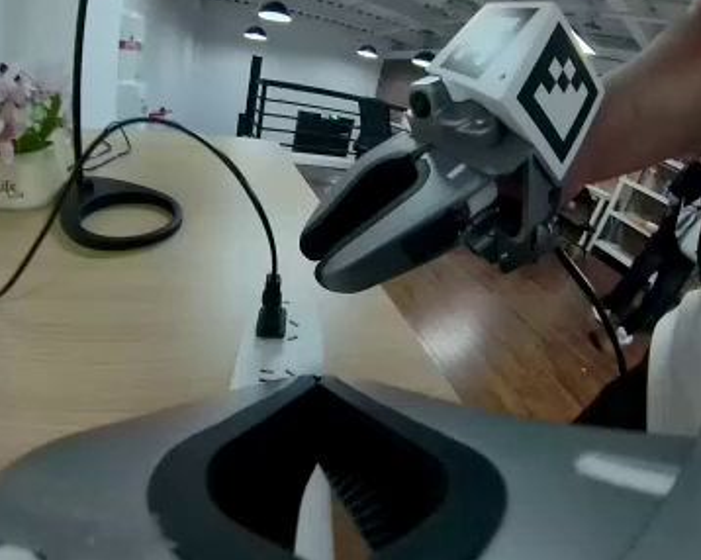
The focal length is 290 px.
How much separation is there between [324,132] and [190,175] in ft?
10.88

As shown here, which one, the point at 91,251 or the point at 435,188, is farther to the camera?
the point at 91,251

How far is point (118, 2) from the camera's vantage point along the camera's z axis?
0.71 metres

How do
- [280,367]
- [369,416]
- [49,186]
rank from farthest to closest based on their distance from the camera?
[49,186]
[280,367]
[369,416]

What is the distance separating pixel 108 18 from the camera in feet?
2.26

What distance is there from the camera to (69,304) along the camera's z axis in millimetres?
178

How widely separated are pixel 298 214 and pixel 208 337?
26.3 cm

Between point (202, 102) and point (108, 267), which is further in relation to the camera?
point (202, 102)

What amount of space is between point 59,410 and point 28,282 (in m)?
0.14

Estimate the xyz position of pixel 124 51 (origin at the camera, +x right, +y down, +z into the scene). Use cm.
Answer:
(-128.0, -128.6, 107.0)

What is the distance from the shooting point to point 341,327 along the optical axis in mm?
267

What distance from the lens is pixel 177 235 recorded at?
0.30 meters

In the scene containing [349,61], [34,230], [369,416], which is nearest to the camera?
[369,416]

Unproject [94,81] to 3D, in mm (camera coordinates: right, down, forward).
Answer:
(-1041, -791, 760)

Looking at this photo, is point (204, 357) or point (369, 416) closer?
point (369, 416)

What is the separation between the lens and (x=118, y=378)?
0.520ft

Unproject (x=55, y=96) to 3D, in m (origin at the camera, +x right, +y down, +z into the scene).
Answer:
(-0.370, -0.220, 0.215)

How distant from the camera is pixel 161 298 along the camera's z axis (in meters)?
0.22

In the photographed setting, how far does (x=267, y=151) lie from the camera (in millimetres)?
680

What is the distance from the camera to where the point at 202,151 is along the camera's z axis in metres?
0.56

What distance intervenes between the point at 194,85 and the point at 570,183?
4967 millimetres

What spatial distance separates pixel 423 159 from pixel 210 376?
196mm

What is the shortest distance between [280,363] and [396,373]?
10.4cm
